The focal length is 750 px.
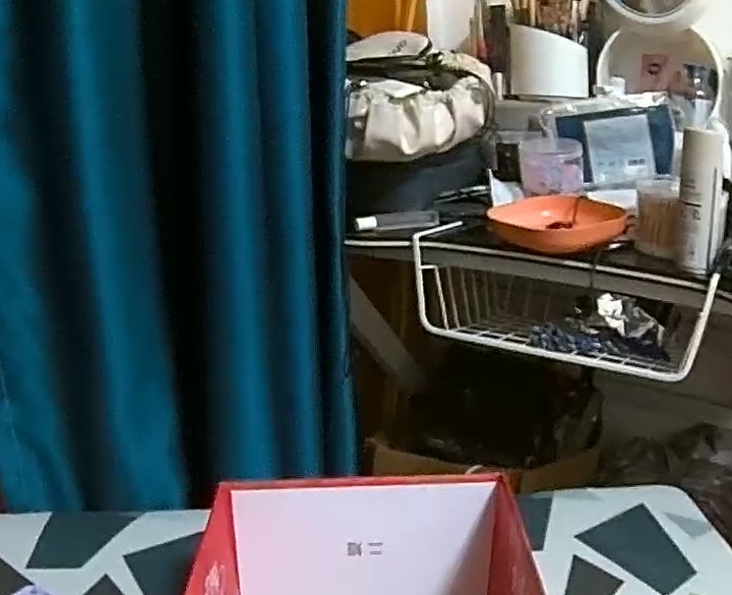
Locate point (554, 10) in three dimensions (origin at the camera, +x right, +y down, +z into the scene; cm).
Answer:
(28.3, -45.1, 108.8)

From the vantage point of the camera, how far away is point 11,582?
0.641 m

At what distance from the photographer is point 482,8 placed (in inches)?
46.17

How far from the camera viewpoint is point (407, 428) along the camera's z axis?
1199 millimetres

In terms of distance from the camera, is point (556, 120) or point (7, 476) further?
point (556, 120)

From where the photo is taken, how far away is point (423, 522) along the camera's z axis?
1.896ft

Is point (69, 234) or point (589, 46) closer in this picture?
point (69, 234)

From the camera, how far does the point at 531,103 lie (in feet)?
3.656

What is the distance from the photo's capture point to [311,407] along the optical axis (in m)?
0.909

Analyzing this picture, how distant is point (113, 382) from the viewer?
730 millimetres

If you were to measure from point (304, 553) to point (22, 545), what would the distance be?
33.7cm

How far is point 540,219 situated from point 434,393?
0.449 meters

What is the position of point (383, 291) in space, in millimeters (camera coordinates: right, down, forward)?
(28, -10, 1238)

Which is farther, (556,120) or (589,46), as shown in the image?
(589,46)

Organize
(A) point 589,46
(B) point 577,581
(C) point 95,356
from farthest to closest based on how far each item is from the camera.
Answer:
(A) point 589,46
(C) point 95,356
(B) point 577,581

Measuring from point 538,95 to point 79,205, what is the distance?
0.722 metres

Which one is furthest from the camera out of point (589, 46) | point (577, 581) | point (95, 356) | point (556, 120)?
point (589, 46)

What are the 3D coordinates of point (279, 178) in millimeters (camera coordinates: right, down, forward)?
(-91, -129, 811)

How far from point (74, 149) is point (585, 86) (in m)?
0.789

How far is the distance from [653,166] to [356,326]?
1.681ft

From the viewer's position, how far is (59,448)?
2.522ft

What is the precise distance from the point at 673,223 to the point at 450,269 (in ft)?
0.886

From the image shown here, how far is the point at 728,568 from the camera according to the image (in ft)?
2.127
